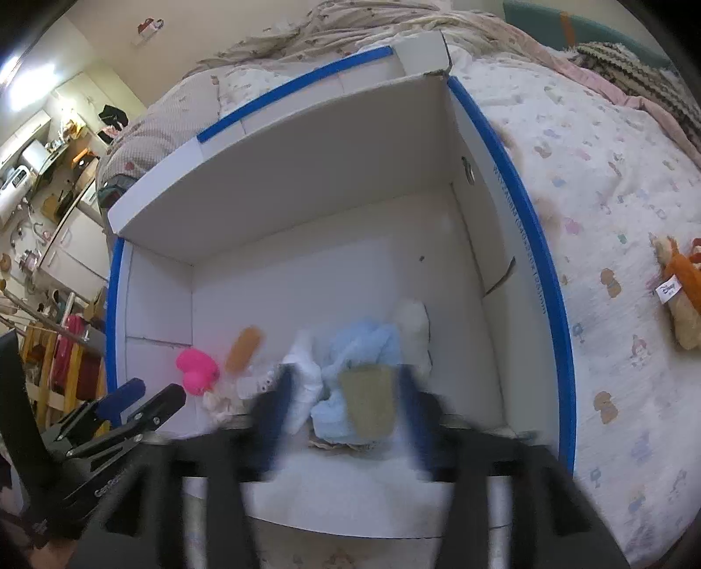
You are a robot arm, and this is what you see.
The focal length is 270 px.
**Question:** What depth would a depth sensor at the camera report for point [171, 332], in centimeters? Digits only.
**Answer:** 26.3

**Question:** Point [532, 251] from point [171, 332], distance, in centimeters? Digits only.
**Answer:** 33.3

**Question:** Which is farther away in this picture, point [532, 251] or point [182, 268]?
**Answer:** point [182, 268]

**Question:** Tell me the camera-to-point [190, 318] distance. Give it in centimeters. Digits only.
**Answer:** 29.6

